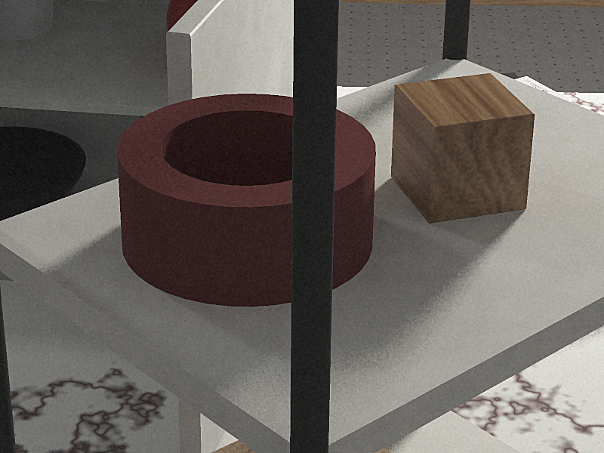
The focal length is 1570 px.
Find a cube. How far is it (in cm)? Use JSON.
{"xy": [461, 147], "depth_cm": 71.8}
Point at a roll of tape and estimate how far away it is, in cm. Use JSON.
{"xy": [232, 223], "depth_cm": 64.7}
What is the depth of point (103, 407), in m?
1.045
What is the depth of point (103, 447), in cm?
100.6
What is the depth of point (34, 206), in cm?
122.7
